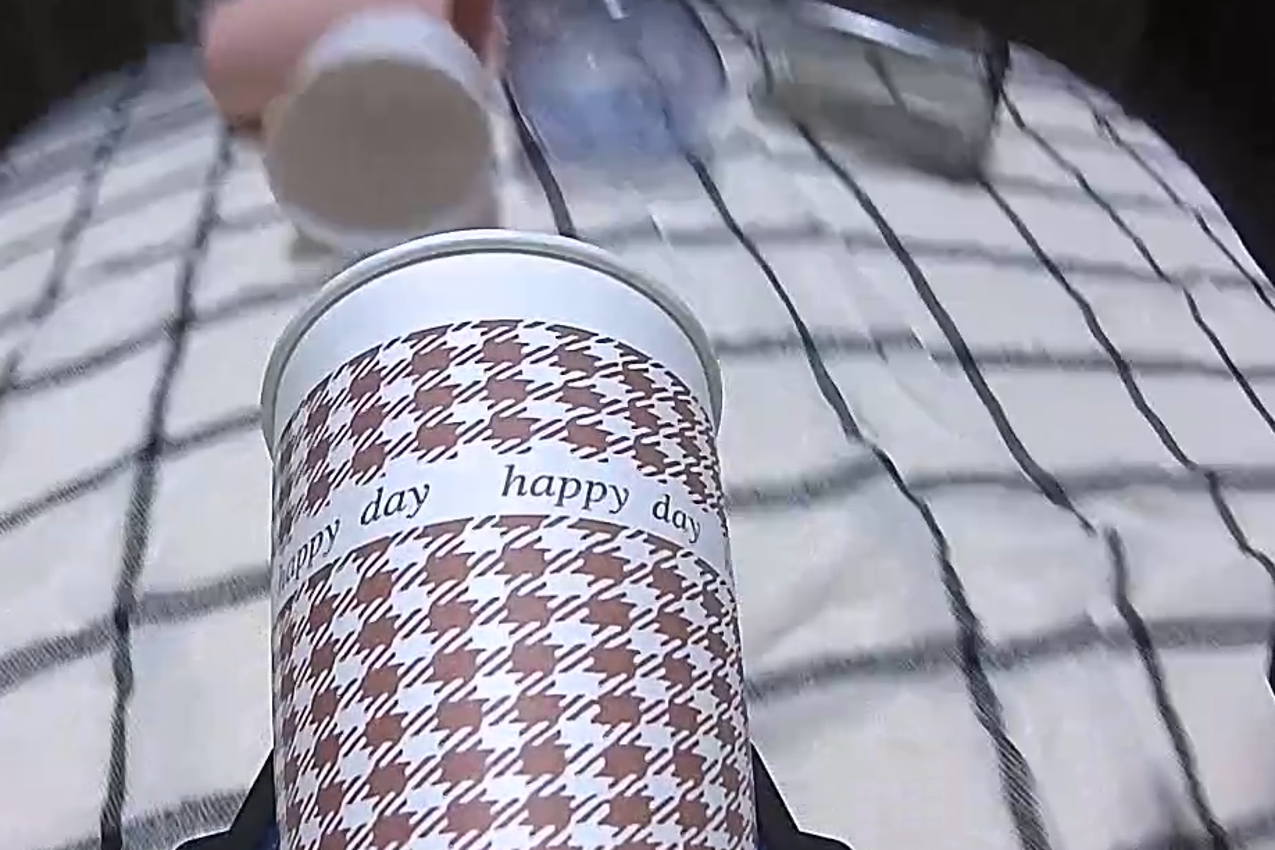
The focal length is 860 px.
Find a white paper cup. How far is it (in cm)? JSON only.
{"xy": [509, 679], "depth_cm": 8.1}
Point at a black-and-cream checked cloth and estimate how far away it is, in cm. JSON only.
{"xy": [1042, 460], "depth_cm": 19.4}
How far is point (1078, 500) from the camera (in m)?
0.186
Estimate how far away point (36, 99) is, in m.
0.700
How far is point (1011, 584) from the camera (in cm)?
17.2
